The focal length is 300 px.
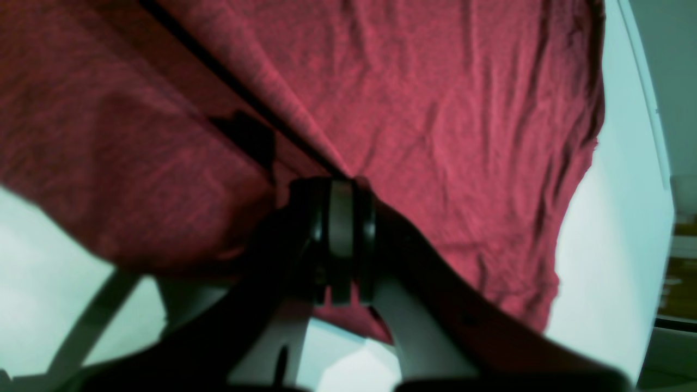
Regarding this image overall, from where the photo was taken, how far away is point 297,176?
0.123 meters

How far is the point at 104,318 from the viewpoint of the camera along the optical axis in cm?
9.0

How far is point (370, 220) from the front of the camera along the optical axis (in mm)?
85

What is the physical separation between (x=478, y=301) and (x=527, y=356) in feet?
0.042

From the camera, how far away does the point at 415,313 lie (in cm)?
6.4

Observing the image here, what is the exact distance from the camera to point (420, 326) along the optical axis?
62 mm

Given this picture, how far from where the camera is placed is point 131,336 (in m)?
0.093

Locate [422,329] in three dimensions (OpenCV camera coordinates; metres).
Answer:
(0.015, 0.027, 0.061)

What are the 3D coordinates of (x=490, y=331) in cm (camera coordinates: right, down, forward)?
(2.5, 2.4, 5.2)

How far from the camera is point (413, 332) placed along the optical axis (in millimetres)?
67

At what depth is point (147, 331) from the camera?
3.77 inches

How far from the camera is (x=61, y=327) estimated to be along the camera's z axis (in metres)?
0.084

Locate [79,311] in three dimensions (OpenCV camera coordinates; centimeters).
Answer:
(-7.9, 3.4, 8.6)

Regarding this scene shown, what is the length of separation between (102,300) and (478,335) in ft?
0.342
